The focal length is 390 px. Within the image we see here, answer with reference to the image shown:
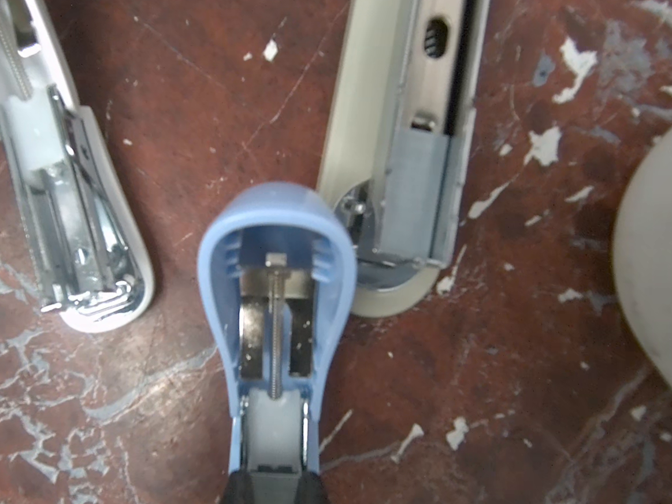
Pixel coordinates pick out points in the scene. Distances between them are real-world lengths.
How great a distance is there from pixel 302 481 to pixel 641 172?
0.367 feet

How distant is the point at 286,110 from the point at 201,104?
25 millimetres

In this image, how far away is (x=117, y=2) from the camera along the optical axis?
0.11 meters

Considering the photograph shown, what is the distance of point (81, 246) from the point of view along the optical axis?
8.9cm

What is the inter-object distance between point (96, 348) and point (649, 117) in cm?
17.2

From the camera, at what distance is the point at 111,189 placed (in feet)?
0.33

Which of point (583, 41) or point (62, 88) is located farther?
point (583, 41)

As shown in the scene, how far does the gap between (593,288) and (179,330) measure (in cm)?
12.1

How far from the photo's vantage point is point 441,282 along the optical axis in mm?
121

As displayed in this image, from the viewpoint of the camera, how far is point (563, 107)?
127 millimetres

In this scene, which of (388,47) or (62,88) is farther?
(388,47)

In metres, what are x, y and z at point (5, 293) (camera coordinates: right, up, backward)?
(-0.098, -0.011, -0.101)

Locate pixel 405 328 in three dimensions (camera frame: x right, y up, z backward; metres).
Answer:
(0.019, -0.021, -0.119)

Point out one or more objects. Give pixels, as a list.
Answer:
- blue stapler (272, 307)

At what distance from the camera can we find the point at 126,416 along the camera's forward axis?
10.5 cm

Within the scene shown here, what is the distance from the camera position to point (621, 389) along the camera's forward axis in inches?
5.04

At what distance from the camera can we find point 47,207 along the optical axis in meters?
0.09
